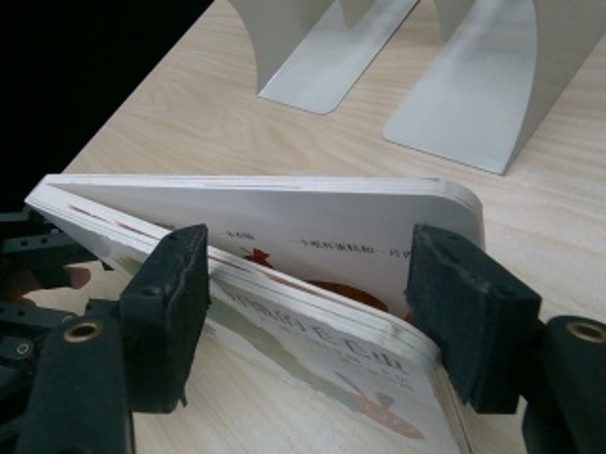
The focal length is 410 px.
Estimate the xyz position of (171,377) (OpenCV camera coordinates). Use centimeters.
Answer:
(-2.3, 2.7, 7.1)

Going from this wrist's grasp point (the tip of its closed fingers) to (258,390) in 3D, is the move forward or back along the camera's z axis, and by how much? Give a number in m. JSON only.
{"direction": "forward", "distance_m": 0.112}

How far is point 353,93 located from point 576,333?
269 mm

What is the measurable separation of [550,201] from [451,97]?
95 millimetres

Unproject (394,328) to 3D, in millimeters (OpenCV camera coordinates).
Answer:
(18, 20, 83)

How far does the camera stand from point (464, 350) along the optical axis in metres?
0.076

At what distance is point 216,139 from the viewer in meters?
0.354

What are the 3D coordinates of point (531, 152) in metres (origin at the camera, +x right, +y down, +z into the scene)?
(0.122, -0.040, 0.228)

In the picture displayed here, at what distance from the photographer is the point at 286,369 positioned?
0.628 ft

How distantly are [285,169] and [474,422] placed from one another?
0.640 ft

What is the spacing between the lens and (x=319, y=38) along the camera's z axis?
0.361 meters

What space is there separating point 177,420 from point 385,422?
0.417 feet

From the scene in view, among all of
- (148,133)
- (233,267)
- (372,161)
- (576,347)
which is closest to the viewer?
(576,347)

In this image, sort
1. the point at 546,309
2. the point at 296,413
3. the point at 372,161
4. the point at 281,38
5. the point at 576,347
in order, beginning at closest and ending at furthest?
the point at 576,347, the point at 546,309, the point at 296,413, the point at 372,161, the point at 281,38

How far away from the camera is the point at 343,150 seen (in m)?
0.286

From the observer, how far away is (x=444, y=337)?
0.084 metres

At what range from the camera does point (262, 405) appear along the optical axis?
0.722 feet

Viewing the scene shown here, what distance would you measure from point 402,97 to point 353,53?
7.2 centimetres

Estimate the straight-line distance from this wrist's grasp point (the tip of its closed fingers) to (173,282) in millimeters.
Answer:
47

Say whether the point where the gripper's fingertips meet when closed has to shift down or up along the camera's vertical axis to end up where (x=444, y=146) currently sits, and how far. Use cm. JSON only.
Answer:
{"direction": "up", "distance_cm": 5.5}

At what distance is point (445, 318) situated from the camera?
83 mm

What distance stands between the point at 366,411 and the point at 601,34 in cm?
24.2

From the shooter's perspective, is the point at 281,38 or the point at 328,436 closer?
the point at 328,436

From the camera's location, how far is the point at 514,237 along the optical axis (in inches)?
8.26

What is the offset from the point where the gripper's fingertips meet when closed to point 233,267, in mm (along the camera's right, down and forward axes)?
(-19, 5, -2)

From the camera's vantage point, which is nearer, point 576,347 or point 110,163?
point 576,347

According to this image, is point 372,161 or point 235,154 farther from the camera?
point 235,154
